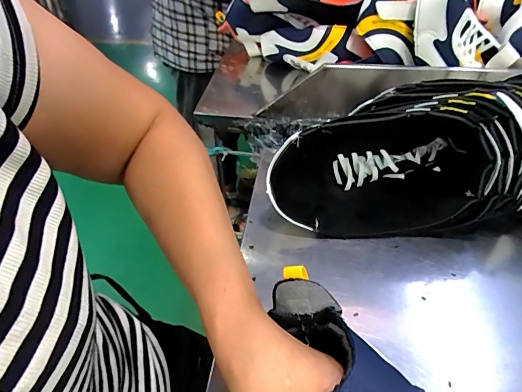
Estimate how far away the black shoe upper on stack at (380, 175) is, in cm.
42.8
